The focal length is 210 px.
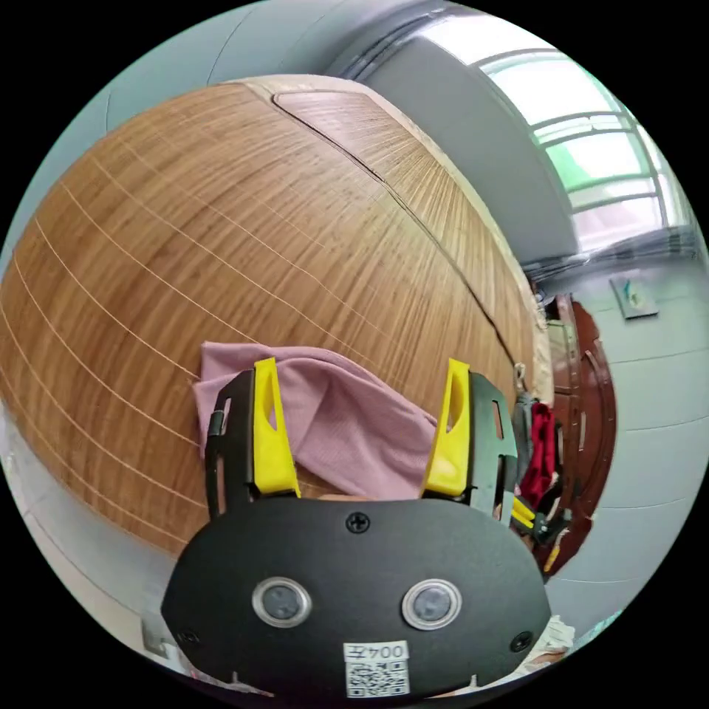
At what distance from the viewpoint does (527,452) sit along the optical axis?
647 mm

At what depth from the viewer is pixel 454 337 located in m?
0.49

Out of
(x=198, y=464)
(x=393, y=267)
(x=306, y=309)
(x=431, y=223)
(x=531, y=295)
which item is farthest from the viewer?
(x=531, y=295)

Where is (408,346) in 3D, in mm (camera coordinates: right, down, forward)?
(99, -29, 389)

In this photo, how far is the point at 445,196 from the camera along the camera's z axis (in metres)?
0.62

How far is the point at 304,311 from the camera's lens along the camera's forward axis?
0.917 ft

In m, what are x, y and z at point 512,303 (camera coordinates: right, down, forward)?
(0.833, -0.305, 0.901)

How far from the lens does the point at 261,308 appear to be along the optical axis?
0.808 feet

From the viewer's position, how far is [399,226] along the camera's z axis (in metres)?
0.42

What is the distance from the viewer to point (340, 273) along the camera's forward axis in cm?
31.7

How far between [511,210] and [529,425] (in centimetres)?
185.7

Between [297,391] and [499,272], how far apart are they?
1.09m

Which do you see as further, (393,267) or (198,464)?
(393,267)

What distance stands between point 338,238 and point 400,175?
396 mm

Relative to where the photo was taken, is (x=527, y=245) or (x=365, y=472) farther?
(x=527, y=245)

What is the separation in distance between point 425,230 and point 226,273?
49.5 cm

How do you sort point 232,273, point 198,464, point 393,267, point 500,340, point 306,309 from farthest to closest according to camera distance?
point 500,340
point 393,267
point 306,309
point 232,273
point 198,464

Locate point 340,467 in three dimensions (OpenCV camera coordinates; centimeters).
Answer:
(-2.3, 14.9, 26.9)

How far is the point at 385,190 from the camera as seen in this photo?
1.336 ft

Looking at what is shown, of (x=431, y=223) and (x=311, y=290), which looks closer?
(x=311, y=290)

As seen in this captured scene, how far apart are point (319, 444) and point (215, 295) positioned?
0.761 feet

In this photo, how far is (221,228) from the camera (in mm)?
215

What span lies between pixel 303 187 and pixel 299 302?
0.23 metres
